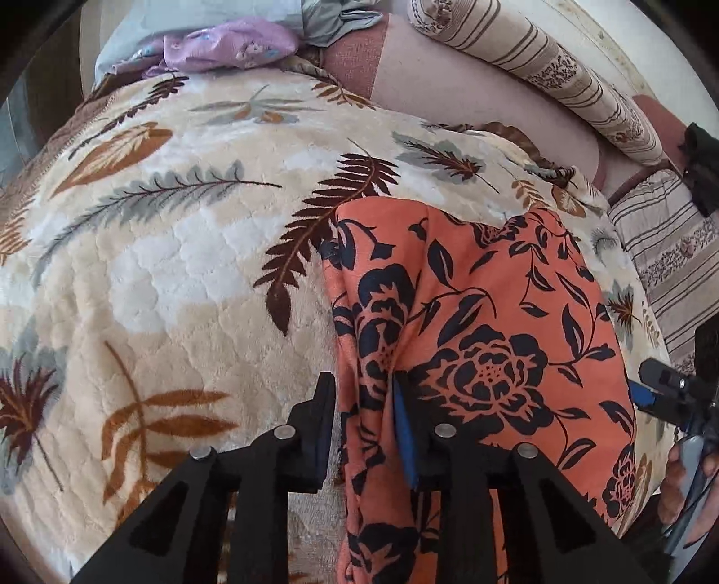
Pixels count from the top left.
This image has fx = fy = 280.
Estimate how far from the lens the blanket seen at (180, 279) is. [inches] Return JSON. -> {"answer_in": 5.8}
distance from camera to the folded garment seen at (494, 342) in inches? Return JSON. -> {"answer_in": 5.3}
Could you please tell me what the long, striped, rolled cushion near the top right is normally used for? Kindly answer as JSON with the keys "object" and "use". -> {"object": "striped cushion", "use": "supporting the body while sitting or resting"}
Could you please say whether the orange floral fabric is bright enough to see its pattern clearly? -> Yes, clearly visible
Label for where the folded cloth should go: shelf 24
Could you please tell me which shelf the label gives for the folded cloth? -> The folded cloth should go on shelf 24.
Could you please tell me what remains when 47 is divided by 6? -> A remainder of 5
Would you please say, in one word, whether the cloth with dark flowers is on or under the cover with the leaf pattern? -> On
